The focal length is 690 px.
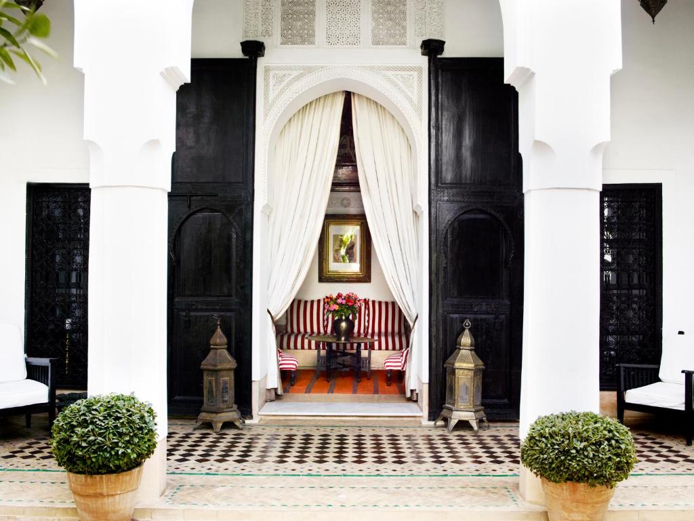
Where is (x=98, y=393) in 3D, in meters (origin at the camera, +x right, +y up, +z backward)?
(-1.67, -0.89, -4.66)

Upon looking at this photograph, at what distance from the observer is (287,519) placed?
4559 mm

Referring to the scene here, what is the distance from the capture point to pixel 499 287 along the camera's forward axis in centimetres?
716

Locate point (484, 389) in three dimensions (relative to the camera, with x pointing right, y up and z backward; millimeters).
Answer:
(1417, -1326, -7148)

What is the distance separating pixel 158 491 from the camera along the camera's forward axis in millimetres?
4695

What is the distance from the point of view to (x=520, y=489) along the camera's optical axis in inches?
193

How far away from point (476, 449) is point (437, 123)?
3.24 meters

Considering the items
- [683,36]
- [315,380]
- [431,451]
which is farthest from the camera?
[315,380]

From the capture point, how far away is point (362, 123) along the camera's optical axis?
299 inches

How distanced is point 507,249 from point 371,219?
1.51 metres

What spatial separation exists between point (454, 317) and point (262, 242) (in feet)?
7.02

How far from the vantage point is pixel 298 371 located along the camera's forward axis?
32.1ft

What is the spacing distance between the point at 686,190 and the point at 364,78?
3.55 m

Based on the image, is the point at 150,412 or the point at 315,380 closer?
the point at 150,412

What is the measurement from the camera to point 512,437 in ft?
21.5

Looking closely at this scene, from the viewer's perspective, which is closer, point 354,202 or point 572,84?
point 572,84

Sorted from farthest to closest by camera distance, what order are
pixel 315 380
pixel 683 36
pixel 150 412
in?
1. pixel 315 380
2. pixel 683 36
3. pixel 150 412

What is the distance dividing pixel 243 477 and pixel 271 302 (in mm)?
2608

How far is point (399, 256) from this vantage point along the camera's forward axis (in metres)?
7.61

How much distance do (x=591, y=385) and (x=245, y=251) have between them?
3.77 m

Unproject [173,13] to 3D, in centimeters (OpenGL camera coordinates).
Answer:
(-120, 171, -479)

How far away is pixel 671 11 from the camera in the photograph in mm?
7270
